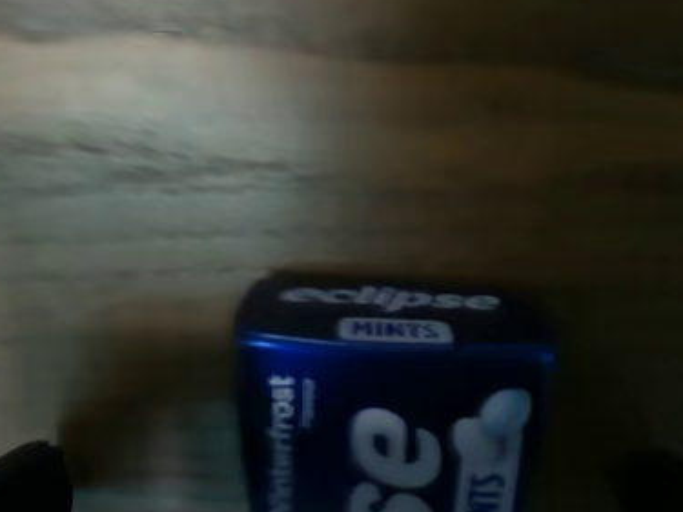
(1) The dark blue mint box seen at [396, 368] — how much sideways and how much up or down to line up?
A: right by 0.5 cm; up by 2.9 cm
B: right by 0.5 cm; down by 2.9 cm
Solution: A
